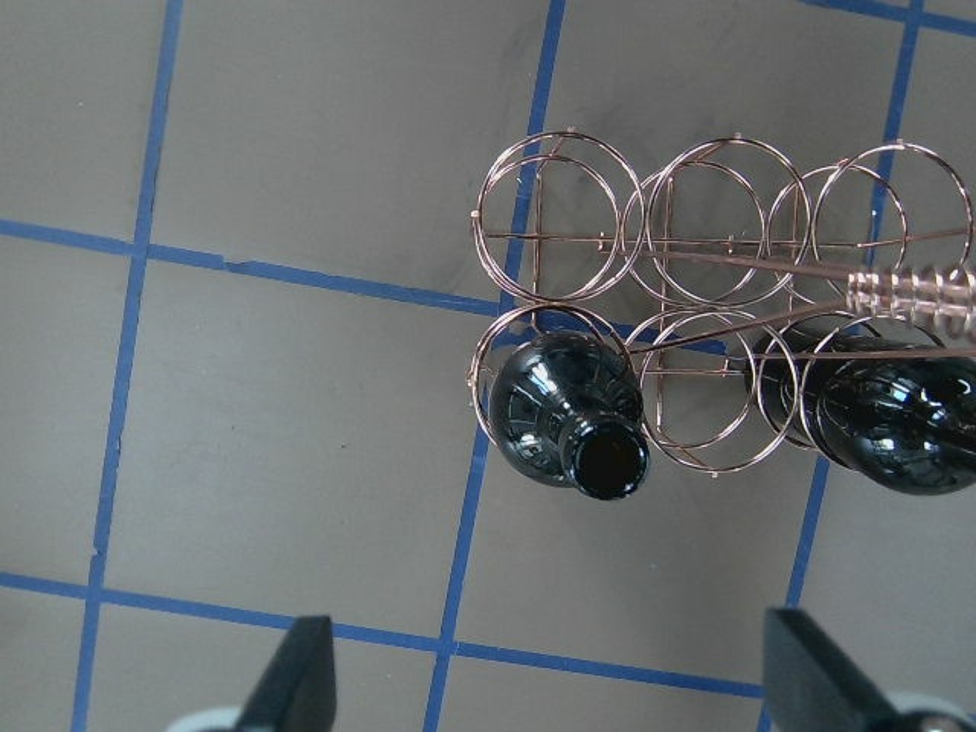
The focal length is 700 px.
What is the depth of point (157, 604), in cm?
48.3
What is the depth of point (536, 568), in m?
0.489
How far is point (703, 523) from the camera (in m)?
0.490
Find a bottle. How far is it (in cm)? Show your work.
Pixel: (584, 385)
Endpoints: (553, 484), (596, 339)
Span in the image = √((596 - 553)² + (484 - 339)²) = 151 px
True span ≈ 7.0 cm
Depth = focal length · true span / span in the image = 700 · 7.0 / 151 = 32.5 cm
